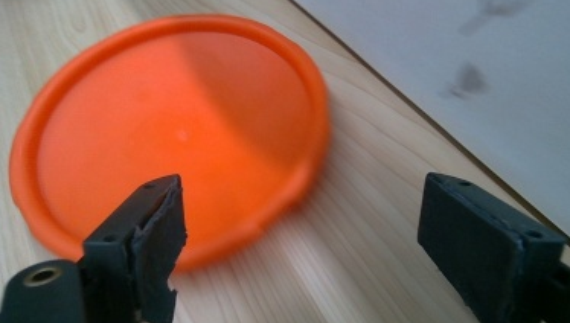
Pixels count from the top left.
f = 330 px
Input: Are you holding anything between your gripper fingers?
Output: No, nothing is gripped.
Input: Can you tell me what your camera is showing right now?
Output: I see a round orange plate or lid with a raised rim on a pale wood-grain surface, with a whitish surface at the upper right and my two dark gripper fingers at the bottom.
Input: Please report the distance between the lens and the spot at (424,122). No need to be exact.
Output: Around 0.17 metres.
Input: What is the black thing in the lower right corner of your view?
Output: It is one of my gripper's fingers.
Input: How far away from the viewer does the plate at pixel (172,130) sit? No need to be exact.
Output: Around 0.17 metres.
